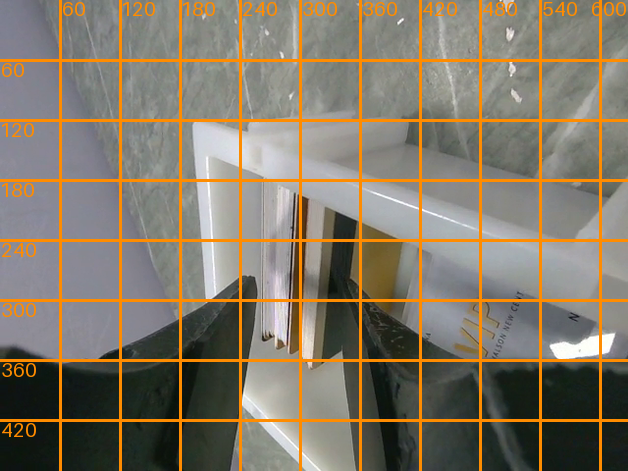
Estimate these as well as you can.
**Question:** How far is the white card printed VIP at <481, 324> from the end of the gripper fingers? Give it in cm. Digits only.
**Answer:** 6.2

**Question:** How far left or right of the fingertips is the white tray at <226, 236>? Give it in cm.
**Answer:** left 3.4

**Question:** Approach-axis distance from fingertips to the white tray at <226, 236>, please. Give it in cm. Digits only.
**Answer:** 1.3

